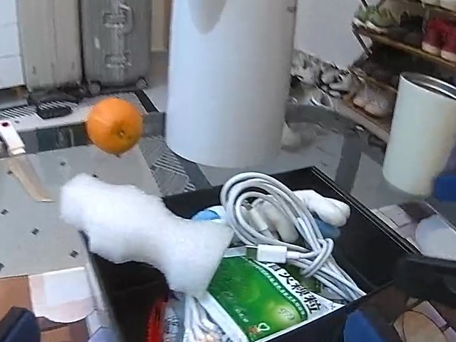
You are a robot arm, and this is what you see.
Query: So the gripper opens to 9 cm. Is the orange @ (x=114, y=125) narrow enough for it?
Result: yes
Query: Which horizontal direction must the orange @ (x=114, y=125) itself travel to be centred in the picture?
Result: right
